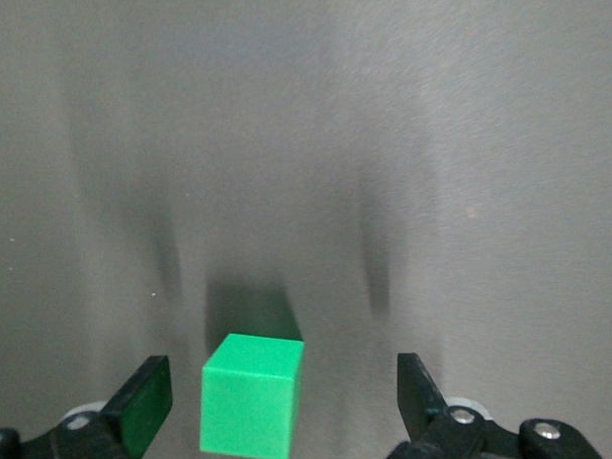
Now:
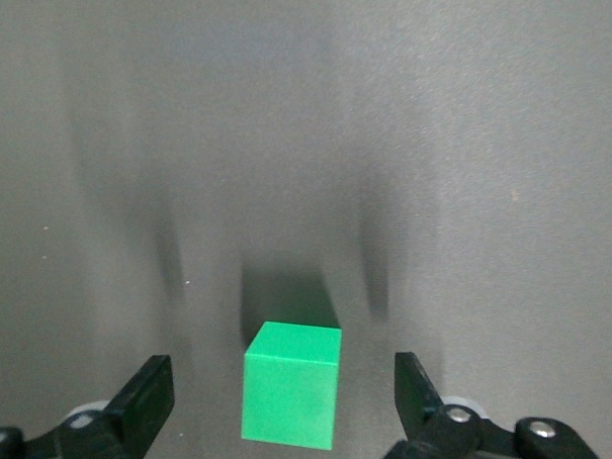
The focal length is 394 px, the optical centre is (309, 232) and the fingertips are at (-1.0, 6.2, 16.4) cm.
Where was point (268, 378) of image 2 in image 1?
[226, 391]
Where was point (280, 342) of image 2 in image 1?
[239, 355]
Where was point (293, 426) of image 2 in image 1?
[251, 438]
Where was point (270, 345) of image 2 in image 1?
[229, 358]
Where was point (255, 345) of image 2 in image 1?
[214, 358]
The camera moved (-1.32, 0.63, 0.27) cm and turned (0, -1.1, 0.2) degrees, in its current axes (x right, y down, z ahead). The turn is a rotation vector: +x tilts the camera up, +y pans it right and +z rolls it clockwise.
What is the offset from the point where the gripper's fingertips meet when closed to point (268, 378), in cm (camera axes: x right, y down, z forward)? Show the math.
Same point in image 1: (226, 391)
Lens distortion: small
Without the rotation = (226, 391) rotated by (0, 1.1, -0.2) degrees = (234, 391)
Disparity in x = 234 - 268 = -34 px
Pixels from centre = 234 - 309 = -75 px
Depth = (focal length * move right - pixels from centre * move ahead) / disparity = (394 * (-1.32) - (-75) * 0.27) / (-34) = (-520.08 - (-20.25)) / (-34) = -499.83 / (-34) = 14.7 cm
Right of the camera = (x - centre x) * depth / focal length = (268 - 309) * 14.7 / 394 = -1.5 cm
Down from the camera = (y - centre y) * depth / focal length = (378 - 232) * 14.7 / 394 = 5.4 cm
Offset = (right, down, depth) - fingertips = (-1.5, 5.4, 14.7) - (-1.0, 6.2, 16.4) = (-0.5, -0.8, -1.7) cm
If I closed now, would that point be between the fingertips? yes
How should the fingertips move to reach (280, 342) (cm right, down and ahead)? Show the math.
Same point in image 1: (239, 355)
Lens distortion: small
Without the rotation = (239, 355) rotated by (0, 1.1, -0.2) degrees = (247, 355)
Disparity in x = 247 - 280 = -33 px
Pixels from centre = 247 - 309 = -62 px
Depth = (focal length * move right - pixels from centre * move ahead) / disparity = (394 * (-1.32) - (-62) * 0.27) / (-33) = (-520.08 - (-16.74)) / (-33) = -503.34 / (-33) = 15.3 cm
Right of the camera = (x - centre x) * depth / focal length = (280 - 309) * 15.3 / 394 = -1.1 cm
Down from the camera = (y - centre y) * depth / focal length = (342 - 232) * 15.3 / 394 = 4.3 cm
Offset = (right, down, depth) - fingertips = (-1.1, 4.3, 15.3) - (-1.0, 6.2, 16.4) = (-0.1, -1.9, -1.1) cm
If I closed now, would that point be between the fingertips? no
